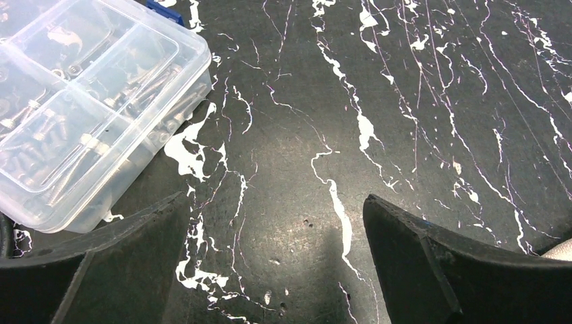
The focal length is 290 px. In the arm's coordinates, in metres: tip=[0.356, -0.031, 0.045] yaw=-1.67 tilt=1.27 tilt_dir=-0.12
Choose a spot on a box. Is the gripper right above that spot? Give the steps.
Box: at (106, 77)
Where the gripper would land: (272, 215)
Gap right in the image ≈ -0.096 m
Gap up in the image ≈ 0.066 m
Image right, in the arm's axes = (cos(yaw), sin(yaw)) = (cos(-1.67), sin(-1.67)) = (-0.099, -0.995)
Image up, in the arm's axes = (-sin(yaw), cos(yaw)) = (0.995, -0.099)
Move = gap right × image right + gap up × image up = -0.096 × (-0.099, -0.995) + 0.066 × (0.995, -0.099) = (0.075, 0.089) m
New position = tip + move = (0.356, -0.031) + (0.075, 0.089) = (0.431, 0.058) m
Length of the move = √(0.075² + 0.089²) = 0.116 m
Lined up (within 0.02 m)? 0.116 ≥ 0.02, so no
